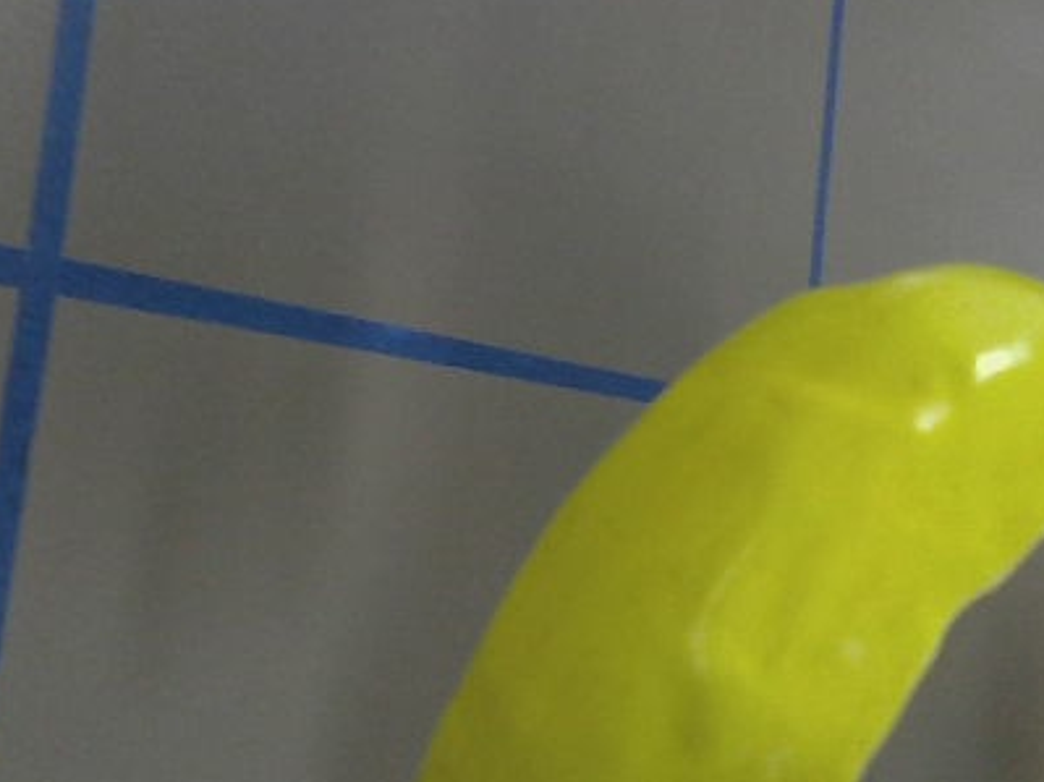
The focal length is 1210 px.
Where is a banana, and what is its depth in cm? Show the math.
Position in the image: (726, 621)
Edge pixels: (621, 442), (901, 709)
Span in pixels = √((901 − 621)² + (709 − 442)²) = 387 px
True span ≈ 4.4 cm
Distance from the camera = focal length × true span ÷ span in pixels = 1210 × 4.4 ÷ 387 = 13.8 cm
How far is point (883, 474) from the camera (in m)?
0.140
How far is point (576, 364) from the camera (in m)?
0.469
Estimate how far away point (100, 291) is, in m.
0.330
